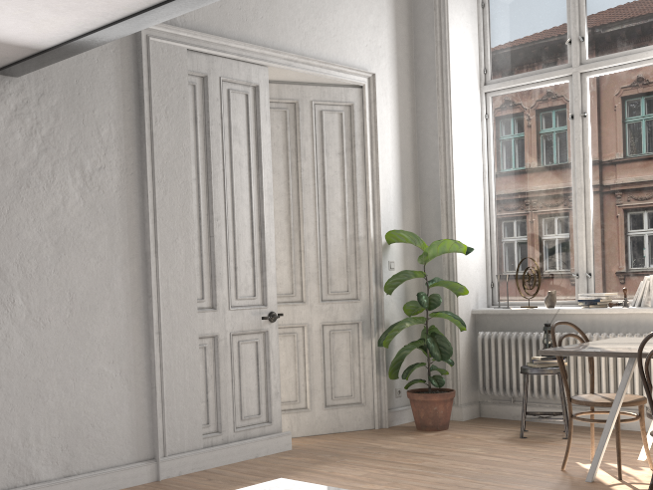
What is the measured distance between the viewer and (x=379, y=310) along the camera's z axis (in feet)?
24.0

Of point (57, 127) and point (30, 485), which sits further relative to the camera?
point (57, 127)

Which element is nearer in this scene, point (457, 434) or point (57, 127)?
point (57, 127)

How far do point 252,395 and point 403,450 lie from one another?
115 cm

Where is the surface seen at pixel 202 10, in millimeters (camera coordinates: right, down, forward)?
(-844, -1586, 6072)

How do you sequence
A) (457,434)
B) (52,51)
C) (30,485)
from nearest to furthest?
(52,51) → (30,485) → (457,434)

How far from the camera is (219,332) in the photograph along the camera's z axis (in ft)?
19.8

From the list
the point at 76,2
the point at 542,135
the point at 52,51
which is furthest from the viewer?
the point at 542,135

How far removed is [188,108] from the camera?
233 inches

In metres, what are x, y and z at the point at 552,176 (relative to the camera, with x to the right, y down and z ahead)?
(1.89, -0.56, 7.57)

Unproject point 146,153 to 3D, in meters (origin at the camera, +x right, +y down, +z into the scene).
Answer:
(-1.14, -0.57, 5.57)

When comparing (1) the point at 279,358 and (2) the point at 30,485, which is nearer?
(2) the point at 30,485

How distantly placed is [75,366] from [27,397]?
14.1 inches

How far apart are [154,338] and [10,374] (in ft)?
3.24

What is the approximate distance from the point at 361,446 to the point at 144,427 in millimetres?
1754

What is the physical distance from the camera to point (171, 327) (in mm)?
5695

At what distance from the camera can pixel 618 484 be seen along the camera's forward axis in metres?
5.08

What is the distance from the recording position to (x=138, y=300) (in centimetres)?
551

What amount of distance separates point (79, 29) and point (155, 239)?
1748mm

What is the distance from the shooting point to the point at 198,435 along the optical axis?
19.0 ft

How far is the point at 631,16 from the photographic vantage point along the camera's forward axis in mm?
7155

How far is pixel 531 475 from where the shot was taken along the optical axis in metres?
5.37

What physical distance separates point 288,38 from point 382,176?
145 centimetres
